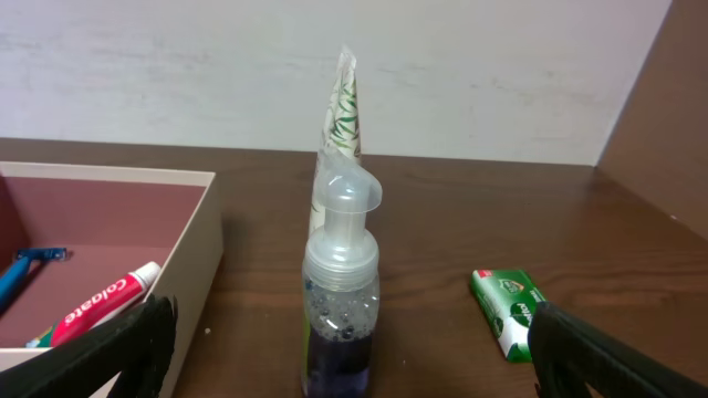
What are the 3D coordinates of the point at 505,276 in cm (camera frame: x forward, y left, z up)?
(33.8, -14.6, -7.5)

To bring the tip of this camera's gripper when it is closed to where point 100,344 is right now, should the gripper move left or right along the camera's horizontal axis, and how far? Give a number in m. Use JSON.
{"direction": "left", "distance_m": 0.049}

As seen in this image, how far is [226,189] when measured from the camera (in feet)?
1.595

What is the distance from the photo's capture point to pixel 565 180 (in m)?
0.606

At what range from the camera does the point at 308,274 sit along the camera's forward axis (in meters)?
0.198

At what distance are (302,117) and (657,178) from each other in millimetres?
560

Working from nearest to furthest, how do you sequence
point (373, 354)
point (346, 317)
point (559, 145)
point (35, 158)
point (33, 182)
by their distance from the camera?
point (346, 317), point (373, 354), point (33, 182), point (35, 158), point (559, 145)

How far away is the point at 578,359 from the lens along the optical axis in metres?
0.075

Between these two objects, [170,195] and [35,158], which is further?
[35,158]

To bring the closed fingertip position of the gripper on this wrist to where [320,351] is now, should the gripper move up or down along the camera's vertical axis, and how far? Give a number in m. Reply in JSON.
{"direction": "down", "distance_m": 0.050}

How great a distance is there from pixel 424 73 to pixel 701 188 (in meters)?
0.415

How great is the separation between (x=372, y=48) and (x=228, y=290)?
1.296ft

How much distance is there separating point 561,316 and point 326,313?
0.128 metres

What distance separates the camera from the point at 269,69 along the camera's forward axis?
537 millimetres

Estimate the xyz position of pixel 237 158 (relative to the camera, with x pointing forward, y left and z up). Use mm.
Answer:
(570, 180, 62)

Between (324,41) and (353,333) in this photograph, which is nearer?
(353,333)

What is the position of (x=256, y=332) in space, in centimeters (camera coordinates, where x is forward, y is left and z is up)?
(29.5, 7.8, -11.1)

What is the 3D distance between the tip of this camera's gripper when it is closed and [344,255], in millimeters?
90

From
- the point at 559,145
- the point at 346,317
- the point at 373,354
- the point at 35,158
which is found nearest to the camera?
the point at 346,317

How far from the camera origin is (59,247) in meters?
0.355

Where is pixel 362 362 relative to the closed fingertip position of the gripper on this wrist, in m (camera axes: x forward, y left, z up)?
(0.115, -0.007, -0.062)

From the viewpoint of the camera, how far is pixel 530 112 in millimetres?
602

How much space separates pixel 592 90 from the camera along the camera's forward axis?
0.589 m

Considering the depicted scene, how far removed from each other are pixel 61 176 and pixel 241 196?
19.7cm

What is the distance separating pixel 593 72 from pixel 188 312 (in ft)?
2.176

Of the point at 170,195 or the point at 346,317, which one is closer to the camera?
the point at 346,317

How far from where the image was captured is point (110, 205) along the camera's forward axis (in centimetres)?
33.4
